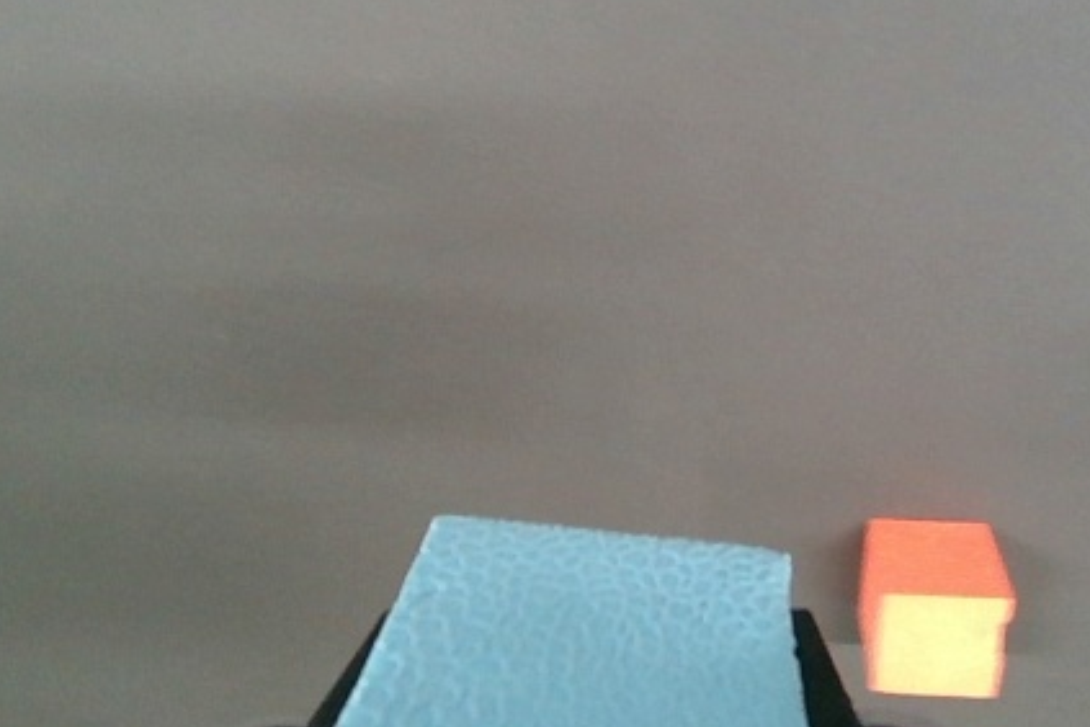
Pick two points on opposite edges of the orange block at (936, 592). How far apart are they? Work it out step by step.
Real span ~ 8.5 cm
Edge pixels: (933, 693), (939, 521)
Apparent span = sqrt((939 - 933)**2 + (693 - 521)**2) = 172 px
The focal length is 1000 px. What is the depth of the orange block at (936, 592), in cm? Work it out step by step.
Depth = focal length * real span / apparent span = 1000 * 8.5 / 172 = 49.4 cm
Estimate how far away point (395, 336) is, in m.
0.51
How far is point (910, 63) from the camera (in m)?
0.43
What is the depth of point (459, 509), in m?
0.55
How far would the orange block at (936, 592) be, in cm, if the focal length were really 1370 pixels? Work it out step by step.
Depth = focal length * real span / apparent span = 1370 * 8.5 / 172 = 67.7 cm
